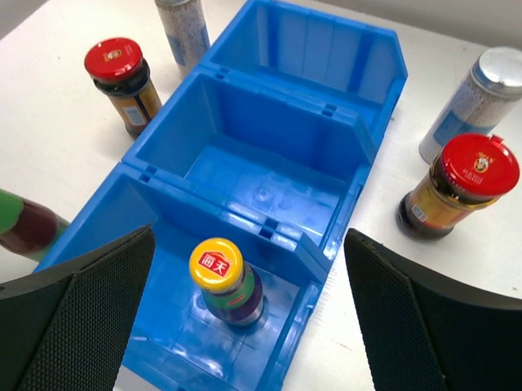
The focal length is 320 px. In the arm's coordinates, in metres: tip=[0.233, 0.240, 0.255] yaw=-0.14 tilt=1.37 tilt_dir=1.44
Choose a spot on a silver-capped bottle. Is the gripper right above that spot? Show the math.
Silver-capped bottle: pixel (488, 93)
Going straight down, the gripper lands at: (264, 299)
Error right in the picture ≈ 0.227 m
Error up in the picture ≈ 0.190 m
Picture right, in the arm's axes = (cos(yaw), sin(yaw)) = (cos(-0.14), sin(-0.14)) = (0.990, -0.140)
Picture up, in the arm's axes = (-sin(yaw), cos(yaw)) = (0.140, 0.990)
Move = error right * picture right + error up * picture up = 0.227 * (0.990, -0.140) + 0.190 * (0.140, 0.990) = (0.251, 0.156) m
Goal = tip + move = (0.233, 0.240) + (0.251, 0.156) = (0.484, 0.396) m
Distance to move = sqrt(0.251^2 + 0.156^2) = 0.296 m
Lined up (within 0.02 m)? 0.296 >= 0.02, so no
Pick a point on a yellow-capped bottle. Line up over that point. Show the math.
Yellow-capped bottle: pixel (231, 287)
Going straight down, the gripper lands at: (264, 299)
Error right in the picture ≈ -0.016 m
Error up in the picture ≈ -0.010 m (as if seen from straight overhead; perspective puts the point's pixel above the landing spot)
Picture right, in the arm's axes = (cos(yaw), sin(yaw)) = (cos(-0.14), sin(-0.14)) = (0.990, -0.140)
Picture up, in the arm's axes = (-sin(yaw), cos(yaw)) = (0.140, 0.990)
Move = error right * picture right + error up * picture up = -0.016 * (0.990, -0.140) + (-0.010) * (0.140, 0.990) = (-0.017, -0.008) m
Goal = tip + move = (0.233, 0.240) + (-0.017, -0.008) = (0.216, 0.232) m
Distance to move = sqrt((-0.017)^2 + (-0.008)^2) = 0.019 m
Lined up before moving (within 0.02 m)? 0.019 < 0.02, so yes
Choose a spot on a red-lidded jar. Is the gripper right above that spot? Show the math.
Red-lidded jar: pixel (475, 169)
Going straight down, the gripper lands at: (264, 299)
Error right in the picture ≈ 0.190 m
Error up in the picture ≈ 0.102 m
Picture right, in the arm's axes = (cos(yaw), sin(yaw)) = (cos(-0.14), sin(-0.14)) = (0.990, -0.140)
Picture up, in the arm's axes = (-sin(yaw), cos(yaw)) = (0.140, 0.990)
Move = error right * picture right + error up * picture up = 0.190 * (0.990, -0.140) + 0.102 * (0.140, 0.990) = (0.202, 0.074) m
Goal = tip + move = (0.233, 0.240) + (0.202, 0.074) = (0.435, 0.314) m
Distance to move = sqrt(0.202^2 + 0.074^2) = 0.215 m
Lined up (within 0.02 m)? 0.215 >= 0.02, so no
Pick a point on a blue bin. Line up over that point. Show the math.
Blue bin: pixel (256, 156)
Going straight down, the gripper lands at: (264, 299)
Error right in the picture ≈ -0.016 m
Error up in the picture ≈ 0.211 m
Picture right, in the arm's axes = (cos(yaw), sin(yaw)) = (cos(-0.14), sin(-0.14)) = (0.990, -0.140)
Picture up, in the arm's axes = (-sin(yaw), cos(yaw)) = (0.140, 0.990)
Move = error right * picture right + error up * picture up = -0.016 * (0.990, -0.140) + 0.211 * (0.140, 0.990) = (0.014, 0.211) m
Goal = tip + move = (0.233, 0.240) + (0.014, 0.211) = (0.247, 0.451) m
Distance to move = sqrt(0.014^2 + 0.211^2) = 0.211 m
Lined up before moving (within 0.02 m)? 0.211 >= 0.02, so no
